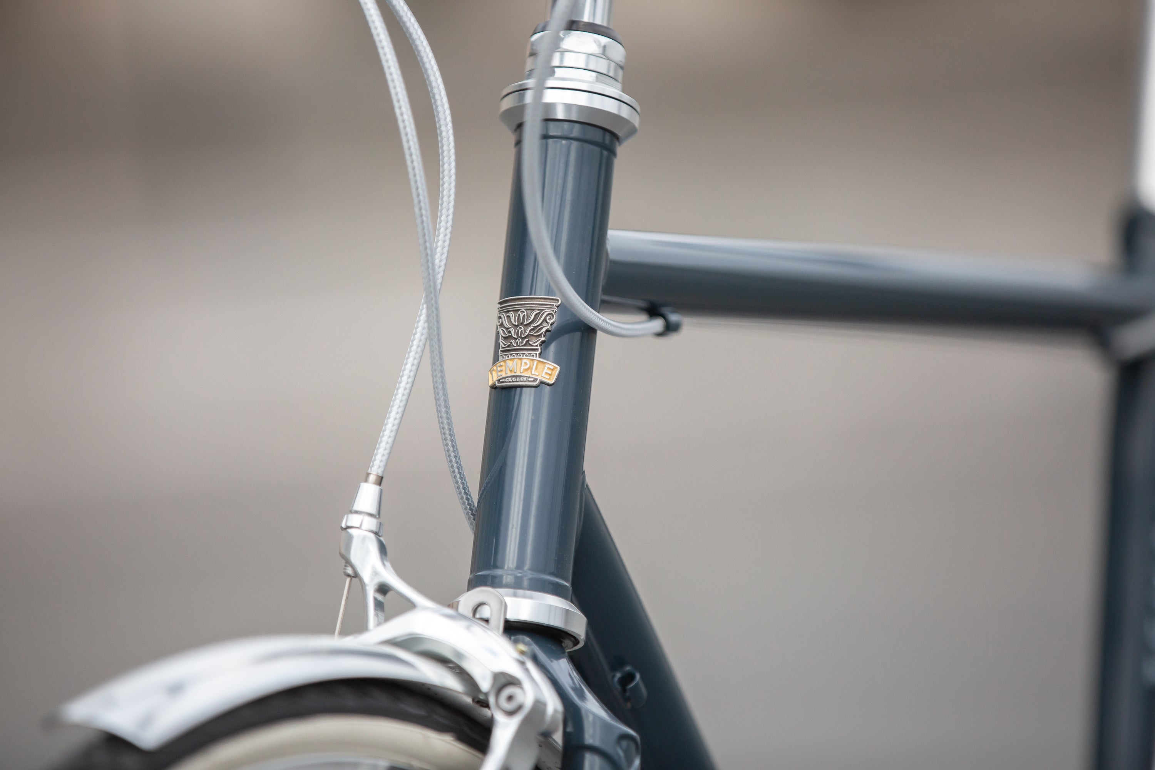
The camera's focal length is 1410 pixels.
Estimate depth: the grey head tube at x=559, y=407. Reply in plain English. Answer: About 20.2 inches.
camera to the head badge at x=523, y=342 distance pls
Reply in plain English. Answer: The head badge at x=523, y=342 sits about 20.3 inches away.
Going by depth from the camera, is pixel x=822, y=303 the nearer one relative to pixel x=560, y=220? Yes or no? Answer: no
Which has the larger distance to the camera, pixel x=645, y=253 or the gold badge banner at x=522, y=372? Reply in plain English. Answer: Pixel x=645, y=253, by depth.
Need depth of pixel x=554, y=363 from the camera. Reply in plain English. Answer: That's 20.3 inches.
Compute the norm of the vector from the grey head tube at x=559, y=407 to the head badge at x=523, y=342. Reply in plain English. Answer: Somewhere around 1.1 inches.
